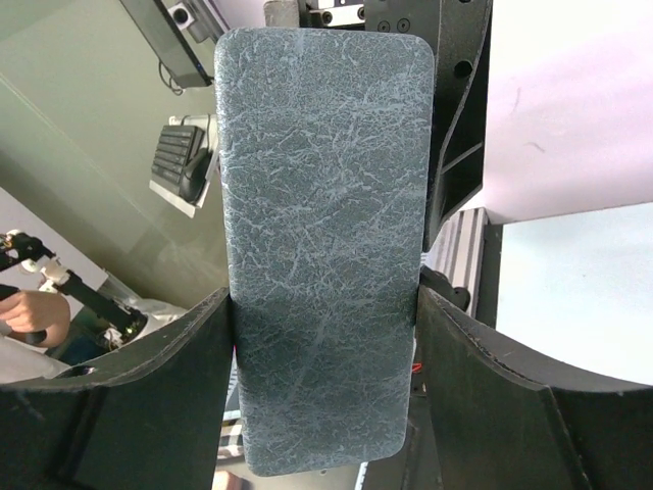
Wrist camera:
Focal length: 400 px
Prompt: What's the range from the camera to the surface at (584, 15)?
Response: 0.518 m

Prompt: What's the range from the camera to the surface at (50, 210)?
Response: 1.661 m

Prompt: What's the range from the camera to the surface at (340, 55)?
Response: 0.106 m

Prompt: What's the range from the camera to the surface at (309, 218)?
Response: 0.117 m

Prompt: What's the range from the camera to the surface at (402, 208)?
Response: 0.121 m

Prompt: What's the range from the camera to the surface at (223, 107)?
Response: 0.105 m

